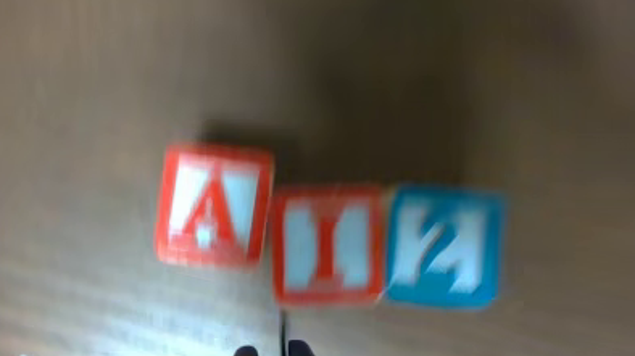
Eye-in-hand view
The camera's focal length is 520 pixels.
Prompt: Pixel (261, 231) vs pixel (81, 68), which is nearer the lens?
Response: pixel (261, 231)

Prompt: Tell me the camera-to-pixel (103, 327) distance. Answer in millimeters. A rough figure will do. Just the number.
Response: 165

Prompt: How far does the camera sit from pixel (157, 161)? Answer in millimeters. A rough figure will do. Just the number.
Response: 170

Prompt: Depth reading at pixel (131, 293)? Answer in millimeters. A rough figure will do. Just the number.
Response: 166

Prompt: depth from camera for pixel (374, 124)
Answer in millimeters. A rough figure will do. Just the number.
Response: 177

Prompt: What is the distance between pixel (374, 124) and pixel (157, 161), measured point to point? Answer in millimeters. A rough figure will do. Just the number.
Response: 73

